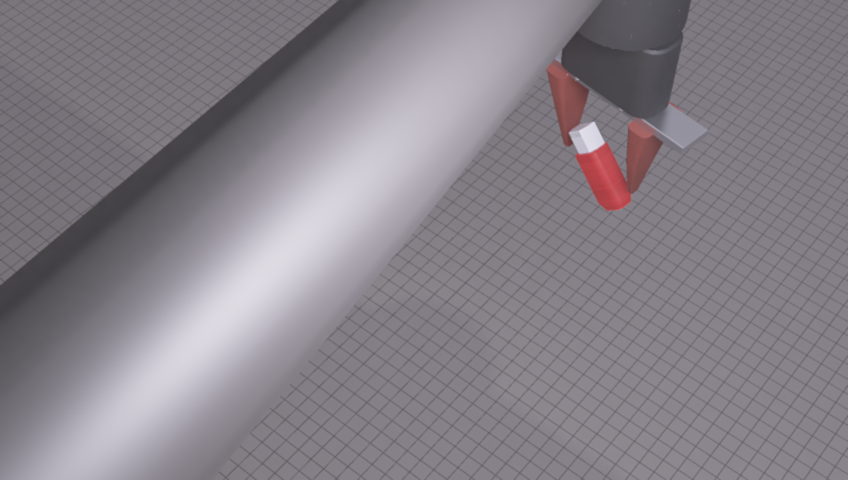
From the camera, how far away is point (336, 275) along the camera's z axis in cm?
30.1

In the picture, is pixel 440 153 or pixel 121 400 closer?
pixel 121 400

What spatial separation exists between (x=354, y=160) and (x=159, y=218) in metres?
0.058

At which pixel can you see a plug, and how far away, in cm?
(600, 167), 74.7 cm

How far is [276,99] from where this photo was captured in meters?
0.315

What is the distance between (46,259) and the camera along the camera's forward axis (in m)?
0.268

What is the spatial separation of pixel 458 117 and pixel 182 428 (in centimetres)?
13.7

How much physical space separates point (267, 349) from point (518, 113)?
69.25 inches

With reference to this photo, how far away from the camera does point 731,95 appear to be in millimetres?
2040

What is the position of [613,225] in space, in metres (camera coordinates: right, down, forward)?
(0.289, -0.022, 1.856)

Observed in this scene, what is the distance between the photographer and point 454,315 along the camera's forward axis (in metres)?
1.747

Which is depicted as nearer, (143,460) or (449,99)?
(143,460)

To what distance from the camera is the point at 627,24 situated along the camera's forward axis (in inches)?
24.70

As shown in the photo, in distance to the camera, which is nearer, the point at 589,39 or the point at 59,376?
the point at 59,376

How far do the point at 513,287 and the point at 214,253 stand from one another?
4.982ft

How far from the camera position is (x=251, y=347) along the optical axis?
27.2 cm

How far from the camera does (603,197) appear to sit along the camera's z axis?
2.489ft

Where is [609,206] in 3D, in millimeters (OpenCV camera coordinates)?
(116, -21, 760)
